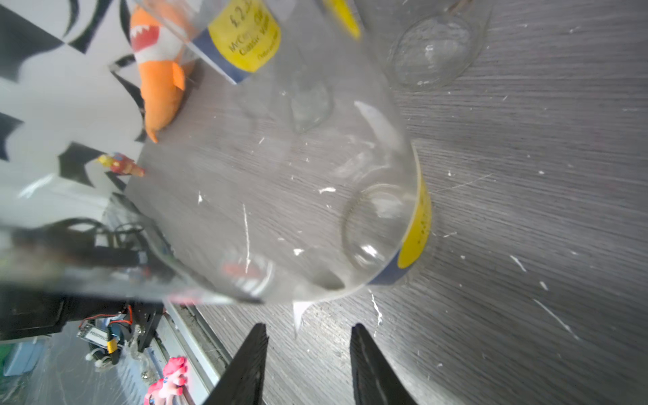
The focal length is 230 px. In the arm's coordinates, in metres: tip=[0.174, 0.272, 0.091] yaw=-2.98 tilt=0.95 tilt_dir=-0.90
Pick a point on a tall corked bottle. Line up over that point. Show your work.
Tall corked bottle: at (316, 207)
Going straight down, the gripper lands at: (377, 316)
Error right in the picture ~ -0.045 m
Error up in the picture ~ 0.079 m
Picture right, in the arm's axes = (cos(yaw), sin(yaw)) = (cos(-2.98), sin(-2.98)) = (-0.987, -0.161)
Picture up, in the arm's axes = (-sin(yaw), cos(yaw)) = (0.161, -0.987)
Move = error right * picture right + error up * picture up = -0.045 * (-0.987, -0.161) + 0.079 * (0.161, -0.987) = (0.057, -0.071) m
Target = tip + move = (0.174, 0.272) + (0.057, -0.071) = (0.231, 0.201) m
Length of the move = sqrt(0.057**2 + (-0.071)**2) = 0.091 m
Lined up before the move (within 0.02 m)? 0.091 >= 0.02, so no
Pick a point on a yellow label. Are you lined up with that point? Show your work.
Yellow label: at (244, 30)
Going straight down, the gripper lands at: (377, 316)
Error right in the picture ~ -0.027 m
Error up in the picture ~ 0.149 m
Picture right, in the arm's axes = (cos(yaw), sin(yaw)) = (cos(-2.98), sin(-2.98)) = (-0.987, -0.161)
Picture up, in the arm's axes = (-sin(yaw), cos(yaw)) = (0.161, -0.987)
Move = error right * picture right + error up * picture up = -0.027 * (-0.987, -0.161) + 0.149 * (0.161, -0.987) = (0.051, -0.143) m
Target = tip + move = (0.174, 0.272) + (0.051, -0.143) = (0.225, 0.129) m
Length of the move = sqrt(0.051**2 + (-0.143)**2) = 0.152 m
Lined up (within 0.02 m)? 0.152 >= 0.02, so no
